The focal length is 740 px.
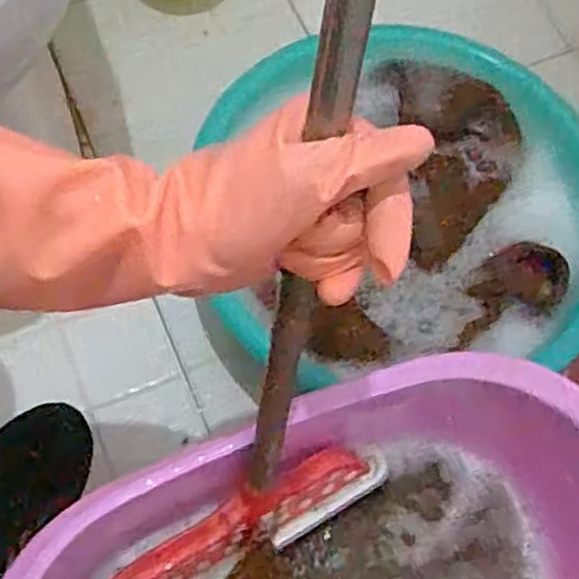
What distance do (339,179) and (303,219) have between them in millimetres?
23

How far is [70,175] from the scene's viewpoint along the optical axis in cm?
30.6

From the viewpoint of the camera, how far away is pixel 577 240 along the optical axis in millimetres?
734

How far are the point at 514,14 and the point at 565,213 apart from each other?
39.1 centimetres

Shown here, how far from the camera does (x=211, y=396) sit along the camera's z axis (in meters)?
0.779

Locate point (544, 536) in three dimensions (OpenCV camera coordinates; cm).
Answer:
(21.7, 21.1, 63.2)

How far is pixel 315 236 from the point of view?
0.333m

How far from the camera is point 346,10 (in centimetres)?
28.2

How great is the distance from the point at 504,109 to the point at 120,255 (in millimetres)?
594

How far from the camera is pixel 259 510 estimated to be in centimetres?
52.9

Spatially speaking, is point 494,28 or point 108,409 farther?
point 494,28

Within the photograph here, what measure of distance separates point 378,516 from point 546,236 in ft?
1.070

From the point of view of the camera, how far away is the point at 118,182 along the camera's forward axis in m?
0.312

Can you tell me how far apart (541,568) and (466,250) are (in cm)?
30.5

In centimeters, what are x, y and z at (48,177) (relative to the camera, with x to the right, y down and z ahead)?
(-9.9, -4.6, 30.5)

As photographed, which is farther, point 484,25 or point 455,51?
point 484,25

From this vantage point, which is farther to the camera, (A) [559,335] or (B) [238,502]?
(A) [559,335]

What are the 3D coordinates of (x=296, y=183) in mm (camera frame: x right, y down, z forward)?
(3, -43, 305)

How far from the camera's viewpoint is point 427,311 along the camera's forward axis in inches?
28.43

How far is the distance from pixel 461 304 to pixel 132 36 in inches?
23.28

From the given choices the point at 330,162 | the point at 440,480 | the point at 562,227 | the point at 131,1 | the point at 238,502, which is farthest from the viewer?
the point at 131,1

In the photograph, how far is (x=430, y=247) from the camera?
74.8 centimetres

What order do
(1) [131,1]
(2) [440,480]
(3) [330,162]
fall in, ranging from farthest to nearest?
(1) [131,1] > (2) [440,480] > (3) [330,162]
